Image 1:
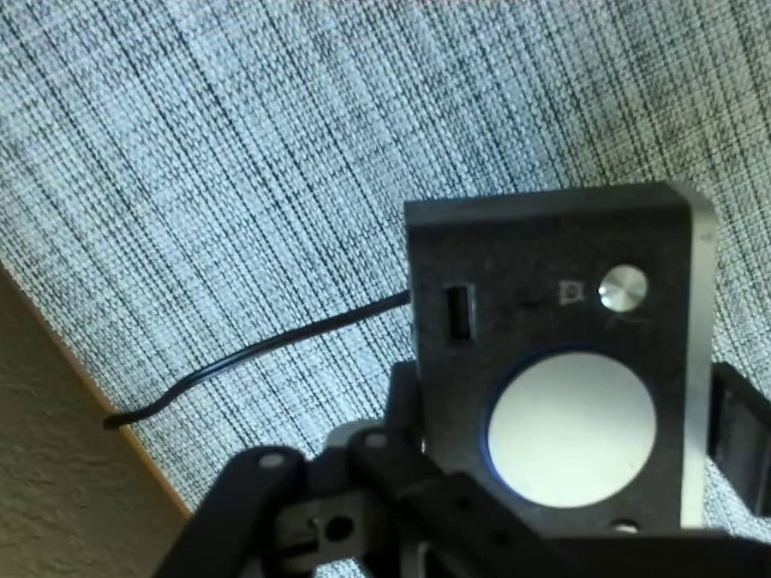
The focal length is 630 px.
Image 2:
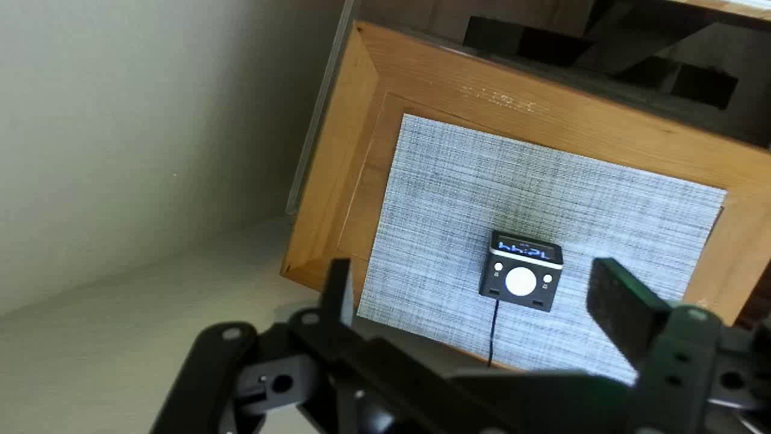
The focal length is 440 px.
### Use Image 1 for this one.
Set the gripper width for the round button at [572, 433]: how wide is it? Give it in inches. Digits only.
1.5

